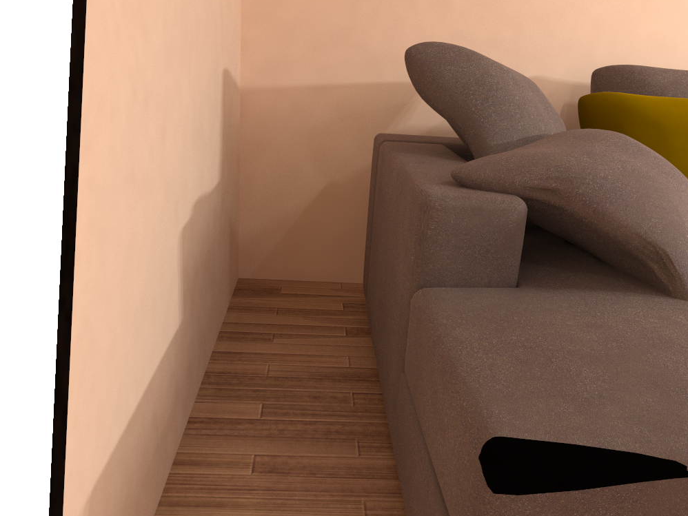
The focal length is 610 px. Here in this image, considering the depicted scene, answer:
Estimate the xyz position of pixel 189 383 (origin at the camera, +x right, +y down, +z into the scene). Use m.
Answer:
(-0.46, 0.37, 1.81)

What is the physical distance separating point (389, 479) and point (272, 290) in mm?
1378

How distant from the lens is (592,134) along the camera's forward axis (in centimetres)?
172

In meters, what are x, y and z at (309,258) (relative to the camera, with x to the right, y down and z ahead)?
(-0.17, 0.00, 2.95)

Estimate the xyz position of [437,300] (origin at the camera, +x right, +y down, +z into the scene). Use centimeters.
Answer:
(21, 10, 137)

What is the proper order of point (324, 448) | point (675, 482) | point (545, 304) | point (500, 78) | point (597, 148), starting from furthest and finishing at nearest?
point (500, 78), point (324, 448), point (597, 148), point (545, 304), point (675, 482)

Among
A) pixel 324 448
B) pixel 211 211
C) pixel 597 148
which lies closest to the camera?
pixel 597 148

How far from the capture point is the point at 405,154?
1.98 m

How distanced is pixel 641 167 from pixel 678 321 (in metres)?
0.48

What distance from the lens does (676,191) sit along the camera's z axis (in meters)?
1.52

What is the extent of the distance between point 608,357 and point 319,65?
1978 millimetres

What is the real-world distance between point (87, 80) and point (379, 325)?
133 cm

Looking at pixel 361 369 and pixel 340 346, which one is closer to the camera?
pixel 361 369

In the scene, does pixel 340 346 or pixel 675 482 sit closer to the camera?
pixel 675 482

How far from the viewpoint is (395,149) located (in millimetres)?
2089

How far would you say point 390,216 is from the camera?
73.7 inches

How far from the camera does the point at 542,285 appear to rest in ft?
4.81

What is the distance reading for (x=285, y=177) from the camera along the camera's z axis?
2820mm

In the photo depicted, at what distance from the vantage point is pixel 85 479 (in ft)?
3.12

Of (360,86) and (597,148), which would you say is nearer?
(597,148)

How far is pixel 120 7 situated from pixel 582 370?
99 cm

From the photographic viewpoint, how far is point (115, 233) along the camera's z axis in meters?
1.04

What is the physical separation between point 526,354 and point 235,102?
184 cm
